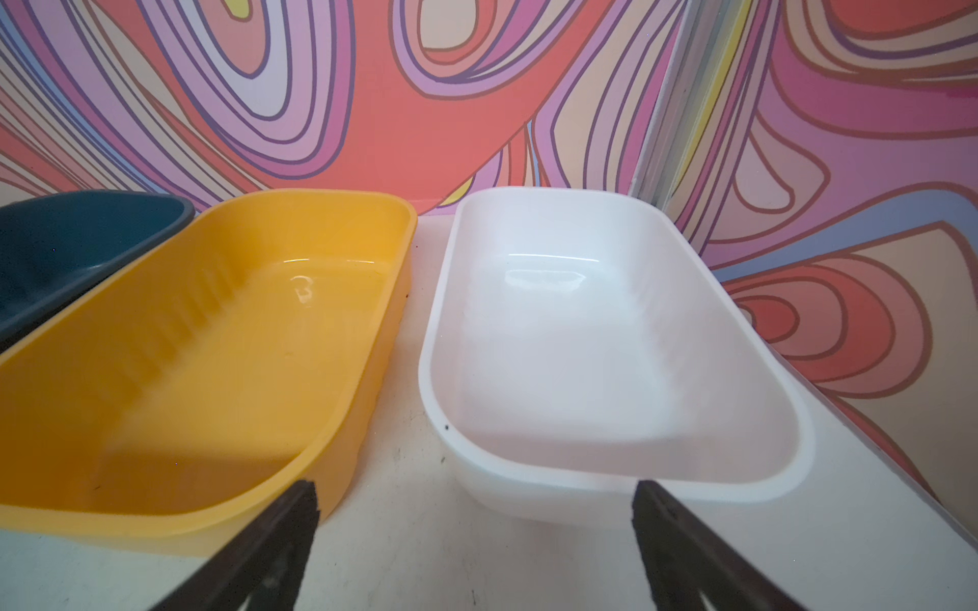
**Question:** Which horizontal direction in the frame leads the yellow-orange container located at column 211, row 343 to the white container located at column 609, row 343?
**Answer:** right

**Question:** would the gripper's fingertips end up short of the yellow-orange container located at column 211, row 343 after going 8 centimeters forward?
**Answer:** yes

